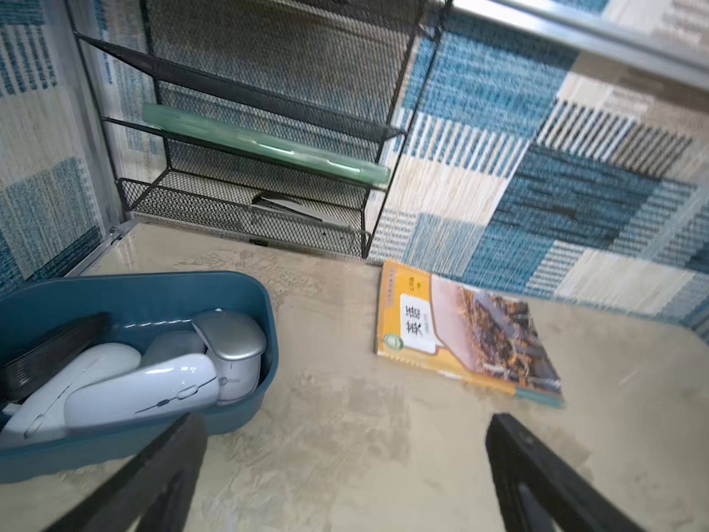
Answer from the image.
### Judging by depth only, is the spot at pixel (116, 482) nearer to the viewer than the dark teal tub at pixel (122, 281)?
yes

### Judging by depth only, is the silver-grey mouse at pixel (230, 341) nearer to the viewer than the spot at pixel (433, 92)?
yes

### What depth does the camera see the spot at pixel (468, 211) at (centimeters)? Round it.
52 cm

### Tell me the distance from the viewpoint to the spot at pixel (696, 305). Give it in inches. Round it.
26 in

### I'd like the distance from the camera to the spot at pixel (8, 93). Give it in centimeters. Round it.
31 cm

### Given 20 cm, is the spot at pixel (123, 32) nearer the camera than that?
no

